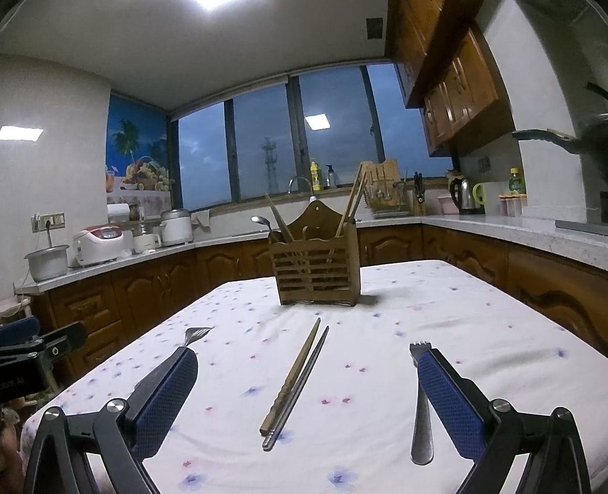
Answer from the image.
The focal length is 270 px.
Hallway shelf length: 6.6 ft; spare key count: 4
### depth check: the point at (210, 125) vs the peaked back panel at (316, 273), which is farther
the point at (210, 125)

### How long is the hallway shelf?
The hallway shelf is 6.6 ft long.

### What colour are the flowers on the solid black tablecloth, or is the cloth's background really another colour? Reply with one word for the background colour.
White

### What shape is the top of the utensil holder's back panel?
Rising to a rounded peak

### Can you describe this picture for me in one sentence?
Gripper jaws reach over a table with a flowered white cloth, where forks, chopsticks and a slatted utensil holder sit in a kitchen with wooden cabinets.

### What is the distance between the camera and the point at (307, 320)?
approx. 1.2 feet

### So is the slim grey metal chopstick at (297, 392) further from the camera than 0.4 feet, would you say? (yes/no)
yes

